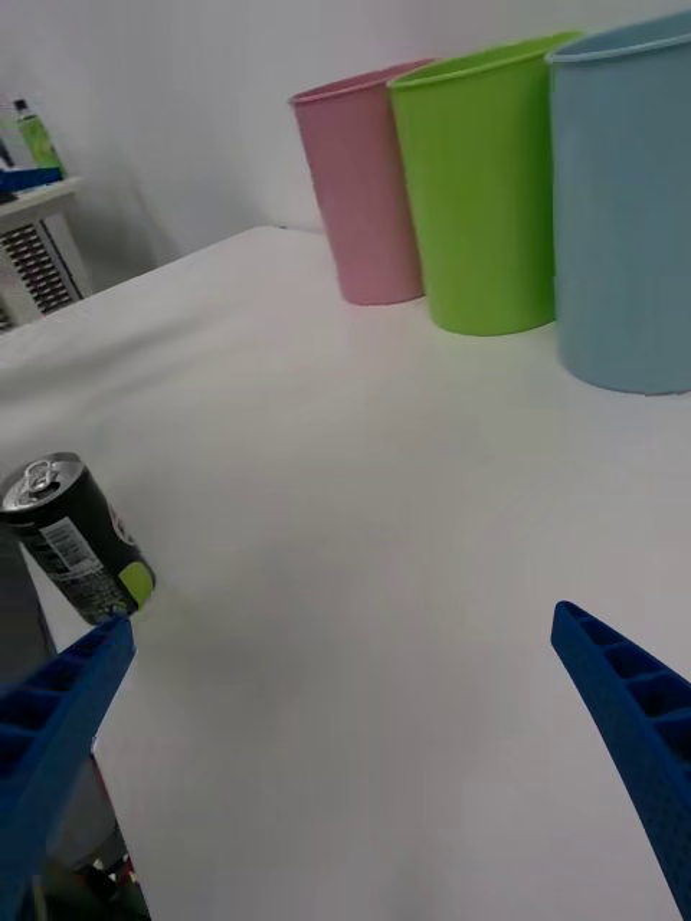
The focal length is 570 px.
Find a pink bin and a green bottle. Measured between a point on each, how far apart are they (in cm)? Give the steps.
Pink bin: at (369, 182), depth ≈ 58.5 cm
Green bottle: at (35, 137), depth ≈ 156.3 cm
Difference across the image ≈ 108.0 cm
Depth difference = 156.3 − 58.5 = 97.8 cm
Distance = √(difference across the image² + depth difference²) = √(108.0² + 97.8²) = 145.7 cm
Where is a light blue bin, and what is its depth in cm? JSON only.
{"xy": [628, 209], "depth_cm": 35.8}
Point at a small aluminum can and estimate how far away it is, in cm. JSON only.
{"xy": [75, 540], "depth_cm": 31.6}
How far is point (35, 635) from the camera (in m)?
1.551
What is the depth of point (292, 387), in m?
0.557
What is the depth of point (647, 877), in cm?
20.1
